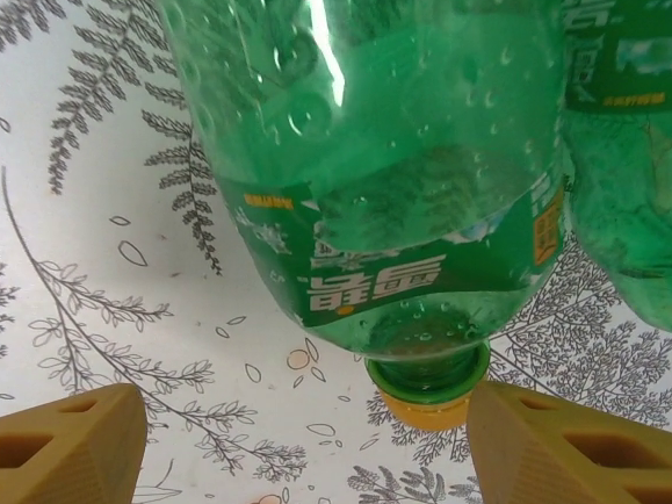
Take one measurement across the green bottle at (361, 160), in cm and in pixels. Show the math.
Actual span: about 5.4 cm
Edges: (208, 160), (561, 160)
Span in pixels = 561 - 208 = 353 px
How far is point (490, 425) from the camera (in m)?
0.08
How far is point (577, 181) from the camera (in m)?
0.12
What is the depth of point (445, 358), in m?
0.10
